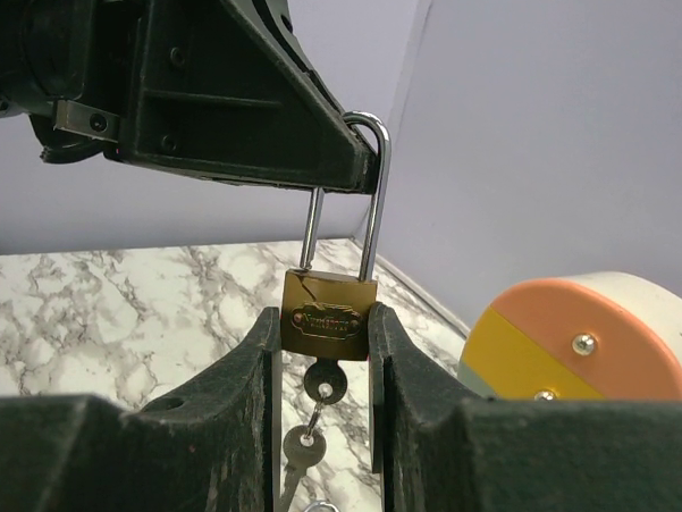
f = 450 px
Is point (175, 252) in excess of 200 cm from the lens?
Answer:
No.
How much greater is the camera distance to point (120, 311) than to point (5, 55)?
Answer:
39.4 cm.
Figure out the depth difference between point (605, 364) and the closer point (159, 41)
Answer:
25.9 cm.
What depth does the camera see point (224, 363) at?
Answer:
9.6 cm.
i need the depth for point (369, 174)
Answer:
13.9 cm.
